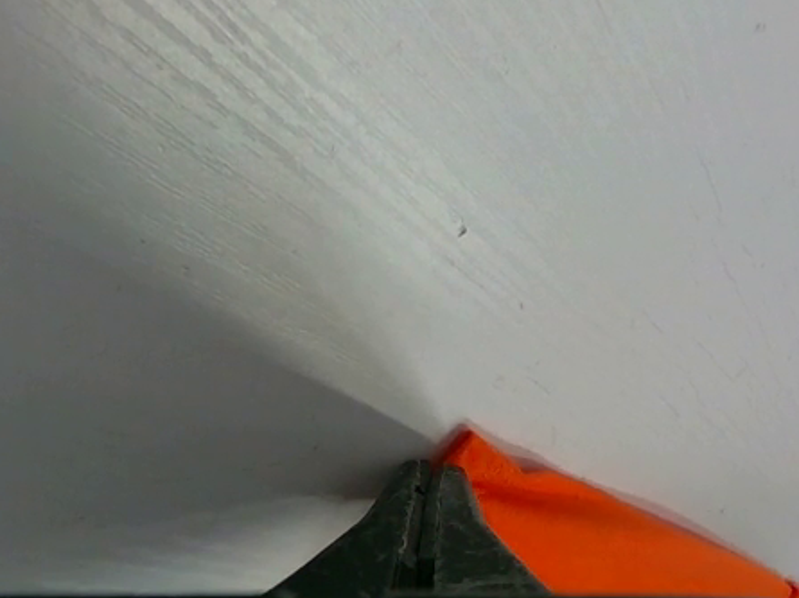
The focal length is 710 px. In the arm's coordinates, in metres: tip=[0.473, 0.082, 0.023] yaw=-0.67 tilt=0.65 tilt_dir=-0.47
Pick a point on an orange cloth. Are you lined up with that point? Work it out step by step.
Orange cloth: pixel (582, 539)
Where the gripper would land if lowered straight down: (421, 467)
Error right in the image ~ 0.051 m
Error up in the image ~ -0.061 m
Image right, in the arm's axes = (cos(yaw), sin(yaw)) = (cos(-0.67), sin(-0.67)) = (0.784, -0.621)
Image up, in the arm's axes = (-sin(yaw), cos(yaw)) = (0.621, 0.784)
Move = error right * image right + error up * image up = 0.051 * (0.784, -0.621) + (-0.061) * (0.621, 0.784) = (0.002, -0.079) m
New position = tip + move = (0.473, 0.082) + (0.002, -0.079) = (0.475, 0.003) m
Length of the move = sqrt(0.002**2 + (-0.079)**2) = 0.079 m
Lined up (within 0.02 m)? 0.079 >= 0.02, so no
